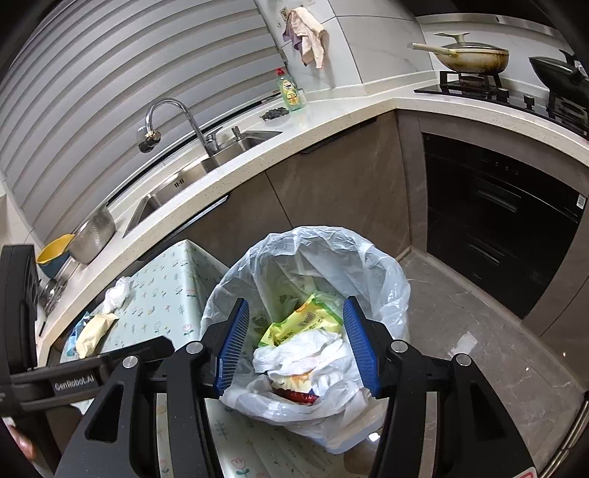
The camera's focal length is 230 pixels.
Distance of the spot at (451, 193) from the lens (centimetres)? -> I'd say 65.1 centimetres.
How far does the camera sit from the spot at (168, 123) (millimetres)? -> Depth: 836 millimetres.
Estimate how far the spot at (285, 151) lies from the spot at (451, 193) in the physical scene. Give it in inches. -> approx 23.2 inches
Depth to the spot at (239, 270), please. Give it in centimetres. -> About 32.3 centimetres.
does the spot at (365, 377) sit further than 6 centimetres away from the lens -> Yes
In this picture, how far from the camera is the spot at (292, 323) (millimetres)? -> 367 millimetres, roughly.
